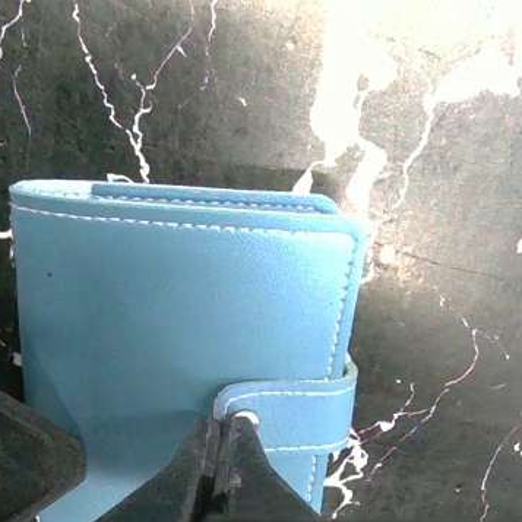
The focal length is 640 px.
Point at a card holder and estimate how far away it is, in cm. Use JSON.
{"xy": [189, 306], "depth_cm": 14.2}
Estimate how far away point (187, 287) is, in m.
0.140
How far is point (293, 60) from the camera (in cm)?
13.8
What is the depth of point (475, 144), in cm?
14.9
